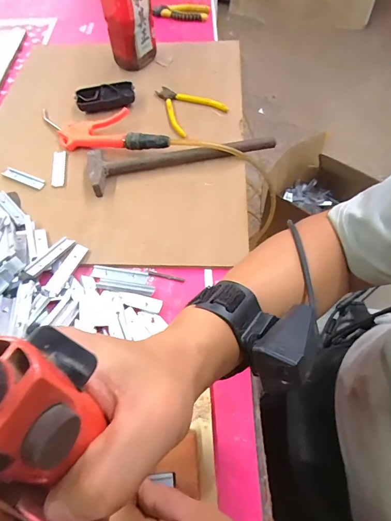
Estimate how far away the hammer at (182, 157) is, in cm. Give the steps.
Edge pixels: (93, 191), (274, 139)
Physical span parallel to the image plane ≈ 32.0 cm
Span in the image = √((274 − 93)² + (191 − 139)²) = 188 px
Focal length ≈ 340 px
Depth = focal length × physical span / span in the image = 340 × 32.0 / 188 = 57.9 cm
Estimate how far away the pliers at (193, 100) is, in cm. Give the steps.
Edge pixels: (176, 133), (225, 104)
Physical span parallel to the image plane ≈ 10.9 cm
Span in the image = √((225 − 176)² + (133 − 104)²) = 57 px
Depth = focal length × physical span / span in the image = 340 × 10.9 / 57 = 65.0 cm
